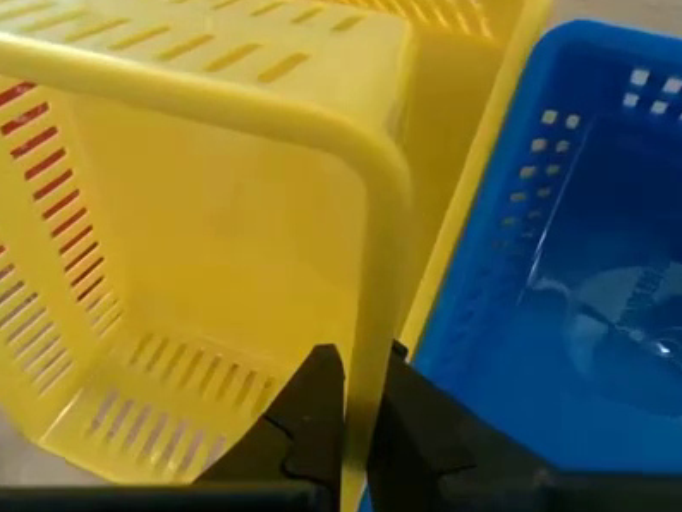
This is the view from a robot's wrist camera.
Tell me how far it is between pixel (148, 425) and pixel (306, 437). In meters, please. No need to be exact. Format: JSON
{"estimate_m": 0.13}
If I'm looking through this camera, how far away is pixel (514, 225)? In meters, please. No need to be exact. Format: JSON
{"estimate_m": 0.16}
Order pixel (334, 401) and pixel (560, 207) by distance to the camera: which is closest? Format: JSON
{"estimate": "pixel (334, 401)"}
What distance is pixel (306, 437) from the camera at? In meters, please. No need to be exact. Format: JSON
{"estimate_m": 0.07}
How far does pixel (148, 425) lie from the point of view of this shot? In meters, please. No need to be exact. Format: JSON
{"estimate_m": 0.18}
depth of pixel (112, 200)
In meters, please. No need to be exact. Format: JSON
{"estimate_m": 0.18}
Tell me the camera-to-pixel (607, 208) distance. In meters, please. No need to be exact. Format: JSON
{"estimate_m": 0.17}
